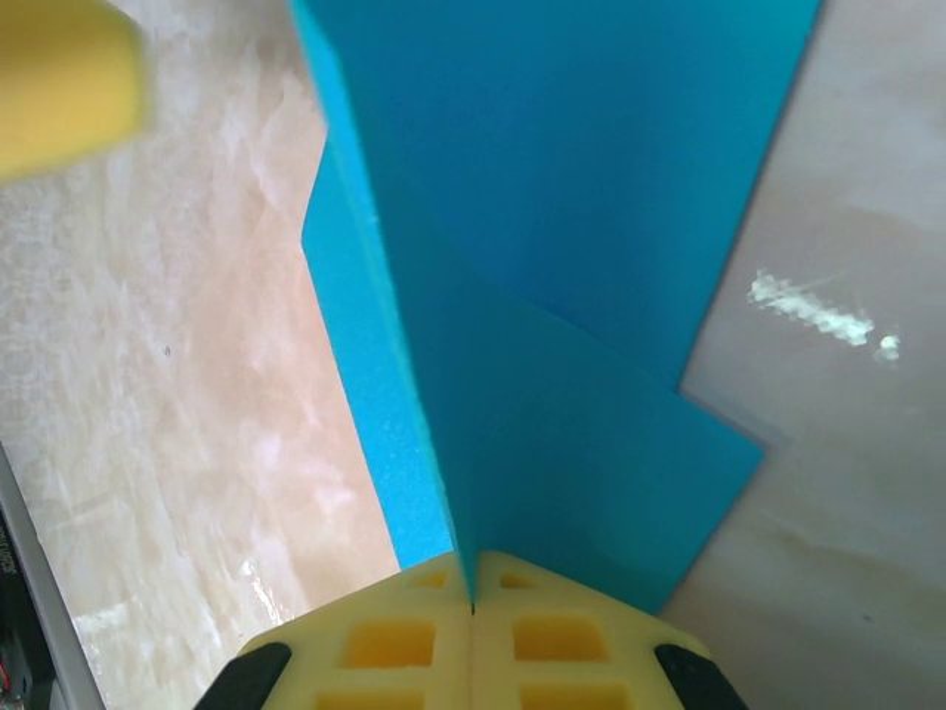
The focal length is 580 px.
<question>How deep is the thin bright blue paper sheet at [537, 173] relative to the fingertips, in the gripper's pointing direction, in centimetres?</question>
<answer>Approximately 2 centimetres.</answer>
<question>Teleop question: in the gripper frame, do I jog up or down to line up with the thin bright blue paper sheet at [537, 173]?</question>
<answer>Up.</answer>
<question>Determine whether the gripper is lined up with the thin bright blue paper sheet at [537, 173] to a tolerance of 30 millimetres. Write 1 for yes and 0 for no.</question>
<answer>0</answer>
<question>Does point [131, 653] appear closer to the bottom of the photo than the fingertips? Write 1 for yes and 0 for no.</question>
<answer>1.</answer>
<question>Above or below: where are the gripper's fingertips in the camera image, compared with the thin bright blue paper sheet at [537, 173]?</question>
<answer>Below.</answer>
